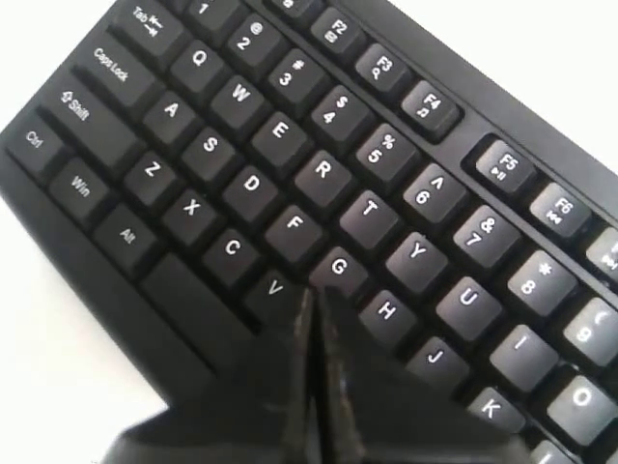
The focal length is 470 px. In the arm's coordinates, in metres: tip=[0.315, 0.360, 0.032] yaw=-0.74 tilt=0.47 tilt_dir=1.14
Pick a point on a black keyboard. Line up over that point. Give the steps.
Black keyboard: at (219, 155)
Spot straight below the gripper: (323, 331)
Offset right in the picture: about -0.035 m
Offset up in the picture: about 0.055 m
Picture right, in the arm's axes = (cos(yaw), sin(yaw)) = (cos(-0.74), sin(-0.74)) = (0.738, -0.674)
Picture up, in the arm's axes = (-sin(yaw), cos(yaw)) = (0.674, 0.738)
Move = offset right * picture right + offset up * picture up = -0.035 * (0.738, -0.674) + 0.055 * (0.674, 0.738) = (0.011, 0.064) m
New position = tip + move = (0.315, 0.360) + (0.011, 0.064) = (0.326, 0.424) m
Distance to move = sqrt(0.011^2 + 0.064^2) = 0.065 m
Already lined up (within 0.02 m)? 0.065 >= 0.02, so no
